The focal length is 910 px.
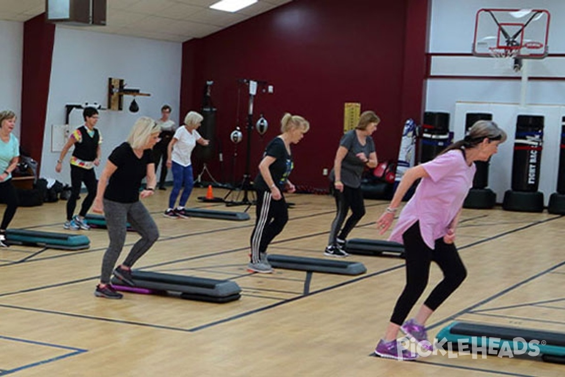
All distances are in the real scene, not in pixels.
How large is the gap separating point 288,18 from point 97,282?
11552 mm

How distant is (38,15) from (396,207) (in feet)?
36.1

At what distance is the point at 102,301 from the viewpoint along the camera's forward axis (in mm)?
6957

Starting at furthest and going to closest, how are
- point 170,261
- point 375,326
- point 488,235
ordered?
point 488,235 → point 170,261 → point 375,326

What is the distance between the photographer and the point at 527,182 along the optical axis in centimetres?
1574

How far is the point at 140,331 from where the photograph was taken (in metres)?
6.00

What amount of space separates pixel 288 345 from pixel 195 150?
1315 cm

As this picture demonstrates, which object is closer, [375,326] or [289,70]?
[375,326]

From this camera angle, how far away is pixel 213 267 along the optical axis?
875 centimetres

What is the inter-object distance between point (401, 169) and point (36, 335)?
11659 millimetres

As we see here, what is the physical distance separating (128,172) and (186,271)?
1.81 metres

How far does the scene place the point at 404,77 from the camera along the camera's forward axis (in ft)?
56.4

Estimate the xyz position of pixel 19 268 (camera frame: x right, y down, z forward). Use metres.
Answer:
(-2.40, 0.73, 8.34)

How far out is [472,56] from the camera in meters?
16.9

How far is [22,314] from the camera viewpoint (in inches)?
253

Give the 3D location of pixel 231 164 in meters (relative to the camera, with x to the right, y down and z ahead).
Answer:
(-1.07, -0.50, 19.09)

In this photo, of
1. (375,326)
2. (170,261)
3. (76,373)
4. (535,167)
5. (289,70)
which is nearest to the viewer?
(76,373)

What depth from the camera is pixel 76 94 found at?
16234 mm

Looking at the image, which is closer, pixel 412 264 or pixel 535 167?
pixel 412 264

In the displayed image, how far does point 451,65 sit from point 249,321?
38.0ft

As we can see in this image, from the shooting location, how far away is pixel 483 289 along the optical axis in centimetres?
809

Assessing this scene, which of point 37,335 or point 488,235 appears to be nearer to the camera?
point 37,335

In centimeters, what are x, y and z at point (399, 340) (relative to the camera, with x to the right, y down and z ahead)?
(74, 96, 579)
